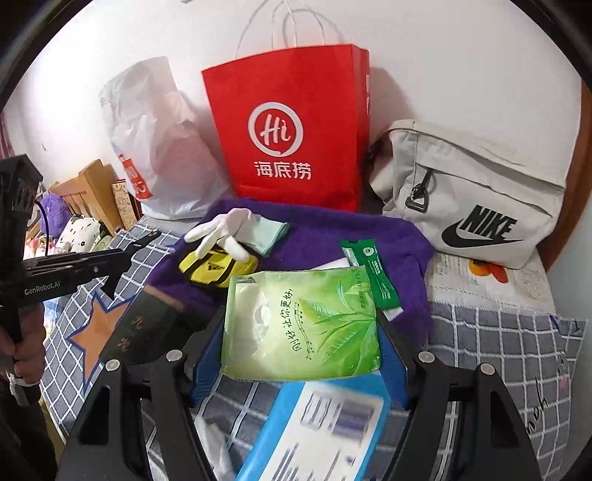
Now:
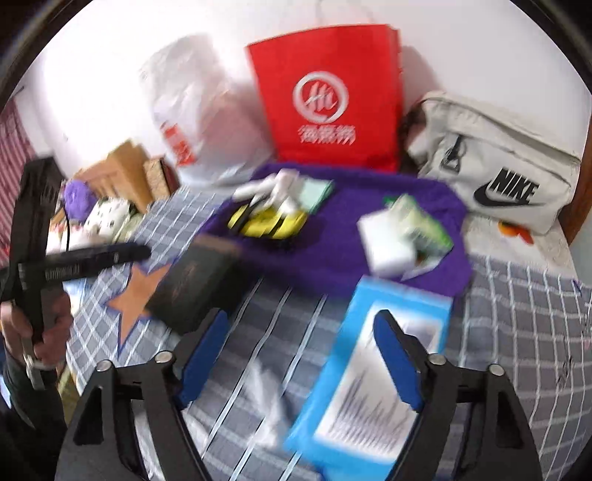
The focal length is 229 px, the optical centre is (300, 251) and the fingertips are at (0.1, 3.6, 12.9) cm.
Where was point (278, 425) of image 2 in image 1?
[225, 477]
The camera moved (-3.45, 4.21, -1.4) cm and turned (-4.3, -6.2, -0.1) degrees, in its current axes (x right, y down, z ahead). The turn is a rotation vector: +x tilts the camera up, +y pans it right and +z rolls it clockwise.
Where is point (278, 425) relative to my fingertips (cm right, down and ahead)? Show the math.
In image 1: (225, 477)
Lens distortion: too large to triangulate
Depth ~ 15.5 cm
Right of the camera ~ -1.9 cm
Down from the camera ~ 15.1 cm
Offset = (right, down, depth) - fingertips = (-1.9, 15.1, 15.5) - (0.1, 3.6, 12.9) = (-2.0, 11.5, 2.6) cm
Between the fingers? no
